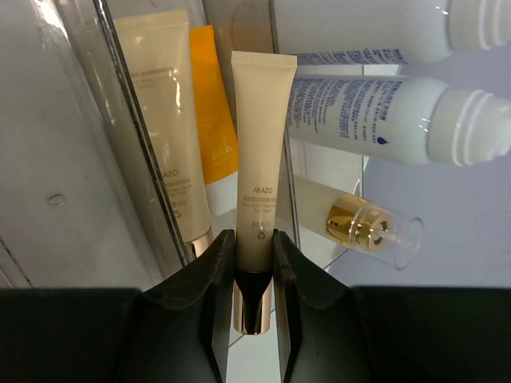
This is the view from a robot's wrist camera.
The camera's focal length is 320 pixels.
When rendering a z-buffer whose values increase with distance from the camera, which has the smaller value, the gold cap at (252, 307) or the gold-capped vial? The gold cap.
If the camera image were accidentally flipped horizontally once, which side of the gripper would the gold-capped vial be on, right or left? Left.
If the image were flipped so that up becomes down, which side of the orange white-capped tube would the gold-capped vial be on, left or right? Right.
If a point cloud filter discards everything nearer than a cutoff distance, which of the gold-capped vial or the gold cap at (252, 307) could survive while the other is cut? The gold-capped vial.
